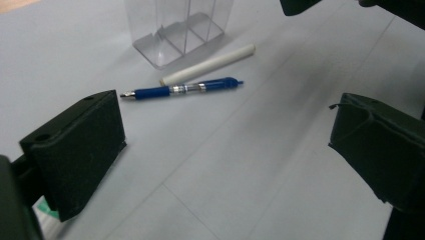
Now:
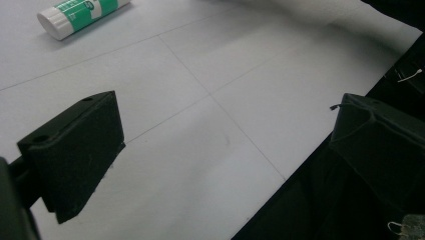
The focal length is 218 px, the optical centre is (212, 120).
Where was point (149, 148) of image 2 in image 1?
out of view
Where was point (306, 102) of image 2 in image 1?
[339, 226]
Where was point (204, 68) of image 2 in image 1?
[223, 216]
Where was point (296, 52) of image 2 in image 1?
[314, 152]
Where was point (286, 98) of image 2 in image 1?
[317, 228]
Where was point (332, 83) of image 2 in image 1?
[360, 185]
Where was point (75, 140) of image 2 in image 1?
on the gripper
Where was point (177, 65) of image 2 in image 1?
[192, 223]
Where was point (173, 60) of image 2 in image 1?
[186, 216]
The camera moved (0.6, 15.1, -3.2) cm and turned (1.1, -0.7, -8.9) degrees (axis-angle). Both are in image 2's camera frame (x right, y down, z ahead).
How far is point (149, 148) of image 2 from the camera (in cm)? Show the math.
Same point in image 1: out of view, so can't triangulate
Depth by eye ≈ 17.9 cm
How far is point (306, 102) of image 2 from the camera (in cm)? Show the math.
Same point in image 1: (339, 226)
Lens distortion: small
With the camera's turn undone = (339, 226) rotated by (-1.1, 0.7, 8.9) degrees = (325, 251)
Parallax in y = 251 - 102 = 149 px
Pixels from centre = 251 - 120 = 131 px
Depth = (focal length * move down - pixels from centre * move ahead) / parallax = (218 * 15.1 - 131 * (-3.2)) / 149 = (3291.8 - (-419.2)) / 149 = 3711 / 149 = 24.9 cm
